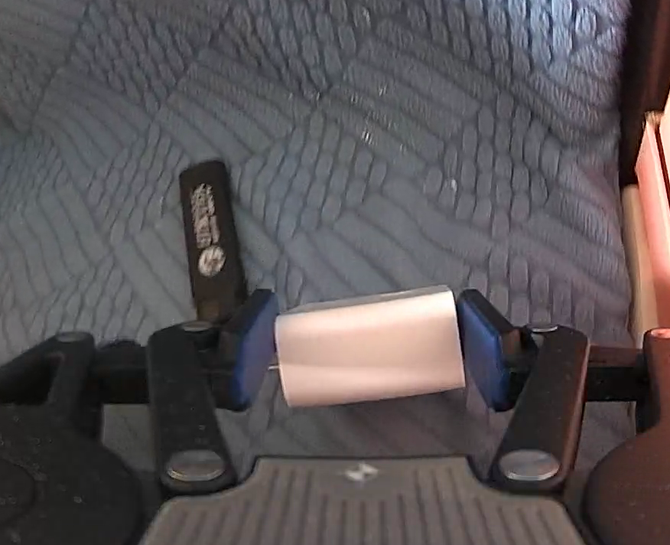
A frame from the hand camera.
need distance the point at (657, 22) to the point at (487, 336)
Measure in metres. ~0.135 metres.
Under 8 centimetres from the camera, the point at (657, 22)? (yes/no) No.
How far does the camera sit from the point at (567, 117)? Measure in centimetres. ~21.2 centimetres.
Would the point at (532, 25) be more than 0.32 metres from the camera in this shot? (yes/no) No.
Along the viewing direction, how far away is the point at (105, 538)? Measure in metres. ~0.049 metres.
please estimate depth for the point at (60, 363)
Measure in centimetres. ~8.3 centimetres.
